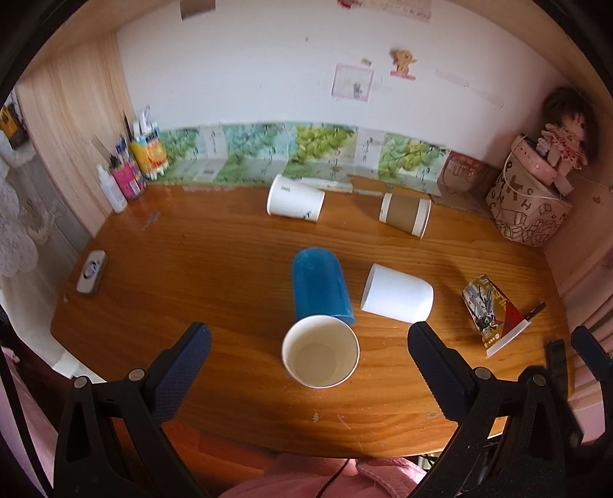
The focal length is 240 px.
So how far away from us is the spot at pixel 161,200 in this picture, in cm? Roughly 44.7 centimetres from the viewpoint.
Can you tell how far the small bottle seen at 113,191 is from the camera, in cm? Looks like 39.0 centimetres.
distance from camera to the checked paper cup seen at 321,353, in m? Approximately 0.269 metres.
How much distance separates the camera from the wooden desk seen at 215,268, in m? About 0.348 metres.
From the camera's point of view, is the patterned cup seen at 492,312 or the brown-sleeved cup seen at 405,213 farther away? I'd go with the brown-sleeved cup.
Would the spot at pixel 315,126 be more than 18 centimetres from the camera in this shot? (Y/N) Y.
